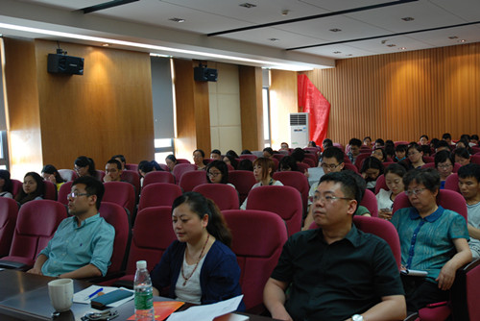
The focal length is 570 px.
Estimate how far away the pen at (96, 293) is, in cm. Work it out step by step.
Opposite edges: (87, 298), (103, 288)
Physical size across the view ≈ 7.2 cm
Size in pixels = sqrt((103 - 87)^2 + (298 - 288)^2) = 19 px
Distance from the camera = focal length * physical size / size in pixels = 570 * 7.2 / 19 = 216.0 cm
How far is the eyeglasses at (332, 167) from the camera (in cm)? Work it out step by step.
Opposite edges: (321, 165), (340, 166)
Physical size across the view ≈ 16.3 cm
Size in pixels = sqrt((340 - 321)^2 + (166 - 165)^2) = 19 px
Distance from the camera = focal length * physical size / size in pixels = 570 * 16.3 / 19 = 489.0 cm
